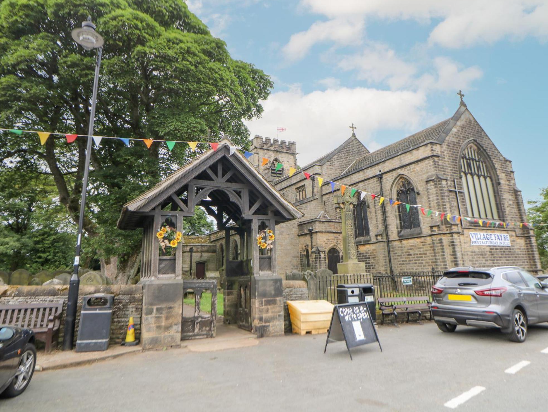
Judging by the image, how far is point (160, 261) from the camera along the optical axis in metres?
7.55

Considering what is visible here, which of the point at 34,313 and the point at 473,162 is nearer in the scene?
the point at 34,313

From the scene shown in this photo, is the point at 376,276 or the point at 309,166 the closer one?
the point at 376,276

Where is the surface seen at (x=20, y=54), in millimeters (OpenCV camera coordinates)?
(-9896, -5909, 12489)

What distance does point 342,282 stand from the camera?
1350 cm

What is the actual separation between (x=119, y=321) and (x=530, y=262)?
24611 mm

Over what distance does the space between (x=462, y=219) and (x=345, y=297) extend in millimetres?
13397

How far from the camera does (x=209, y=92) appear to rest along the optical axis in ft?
47.8

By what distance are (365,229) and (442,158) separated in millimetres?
7343

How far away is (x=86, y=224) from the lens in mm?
17165

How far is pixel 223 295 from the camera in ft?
33.2

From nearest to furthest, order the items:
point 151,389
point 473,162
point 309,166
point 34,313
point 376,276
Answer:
point 151,389 → point 34,313 → point 376,276 → point 473,162 → point 309,166

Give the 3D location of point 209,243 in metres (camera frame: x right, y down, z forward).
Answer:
(-6.62, 3.84, 33.04)

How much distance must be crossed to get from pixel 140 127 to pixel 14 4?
648 centimetres

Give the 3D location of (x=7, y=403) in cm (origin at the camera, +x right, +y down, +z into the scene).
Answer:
(-334, 247, 402)

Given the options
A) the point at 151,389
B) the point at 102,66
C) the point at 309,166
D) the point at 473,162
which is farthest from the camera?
the point at 309,166

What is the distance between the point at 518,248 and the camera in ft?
69.2

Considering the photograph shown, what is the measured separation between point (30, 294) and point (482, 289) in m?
9.90

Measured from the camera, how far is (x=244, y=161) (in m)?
8.30

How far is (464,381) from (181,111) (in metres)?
14.2

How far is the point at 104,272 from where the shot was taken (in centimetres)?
1718

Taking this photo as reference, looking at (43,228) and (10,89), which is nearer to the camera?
(10,89)

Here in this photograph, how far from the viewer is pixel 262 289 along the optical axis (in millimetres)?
8189
